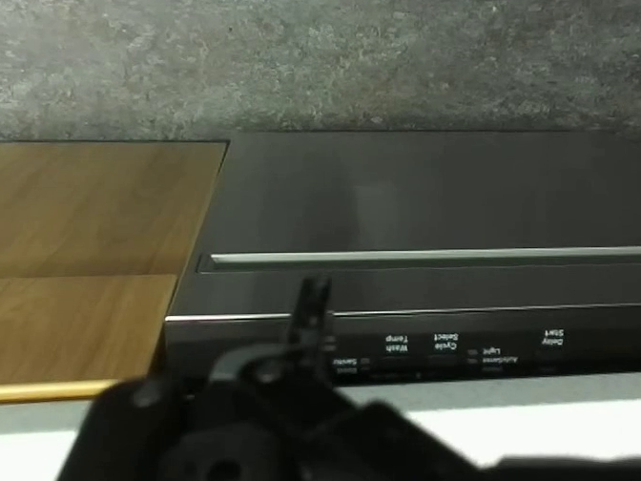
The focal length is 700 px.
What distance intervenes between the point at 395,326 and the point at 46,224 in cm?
43.0

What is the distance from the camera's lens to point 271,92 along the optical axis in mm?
1133

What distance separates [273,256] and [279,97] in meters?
0.66

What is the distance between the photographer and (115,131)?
1145mm

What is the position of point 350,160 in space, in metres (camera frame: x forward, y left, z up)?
(0.849, -0.037, 0.097)

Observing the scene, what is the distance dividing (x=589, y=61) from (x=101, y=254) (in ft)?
2.91

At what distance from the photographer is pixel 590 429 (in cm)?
37.1

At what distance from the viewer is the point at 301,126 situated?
45.47 inches

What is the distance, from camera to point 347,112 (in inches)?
45.31

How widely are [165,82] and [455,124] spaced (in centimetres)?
47.7

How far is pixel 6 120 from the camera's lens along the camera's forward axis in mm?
1135

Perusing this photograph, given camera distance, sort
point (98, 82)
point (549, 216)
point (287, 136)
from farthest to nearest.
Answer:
point (98, 82) → point (287, 136) → point (549, 216)

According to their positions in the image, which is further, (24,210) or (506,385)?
(24,210)

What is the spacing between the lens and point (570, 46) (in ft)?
3.71

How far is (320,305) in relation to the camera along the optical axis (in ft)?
0.47

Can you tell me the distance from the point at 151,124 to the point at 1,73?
0.23 meters

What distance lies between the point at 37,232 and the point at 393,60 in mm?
653

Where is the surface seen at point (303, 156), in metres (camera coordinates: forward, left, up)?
(0.876, 0.020, 0.105)

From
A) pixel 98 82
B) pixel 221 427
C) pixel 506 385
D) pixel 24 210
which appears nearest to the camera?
pixel 221 427

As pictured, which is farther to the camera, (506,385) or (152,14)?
(152,14)

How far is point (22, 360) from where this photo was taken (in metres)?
0.41

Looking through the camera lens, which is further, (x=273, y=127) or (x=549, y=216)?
(x=273, y=127)

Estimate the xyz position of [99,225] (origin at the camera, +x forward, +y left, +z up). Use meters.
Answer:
(0.696, 0.211, 0.015)
